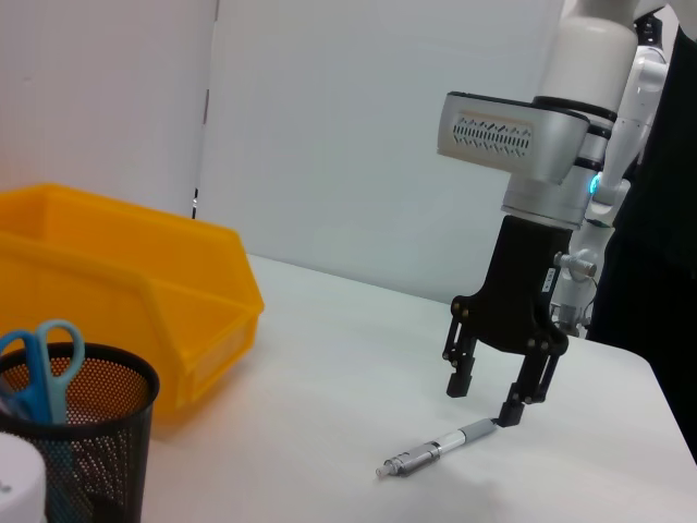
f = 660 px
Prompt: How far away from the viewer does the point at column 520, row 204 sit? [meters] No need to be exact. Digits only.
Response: 0.44

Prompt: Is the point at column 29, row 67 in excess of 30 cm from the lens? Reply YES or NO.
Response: YES

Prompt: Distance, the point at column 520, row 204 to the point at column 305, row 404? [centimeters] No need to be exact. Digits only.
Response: 24

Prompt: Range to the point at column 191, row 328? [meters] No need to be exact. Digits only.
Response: 0.58

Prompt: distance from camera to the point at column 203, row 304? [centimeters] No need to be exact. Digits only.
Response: 57

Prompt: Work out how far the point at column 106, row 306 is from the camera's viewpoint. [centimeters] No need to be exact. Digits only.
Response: 45

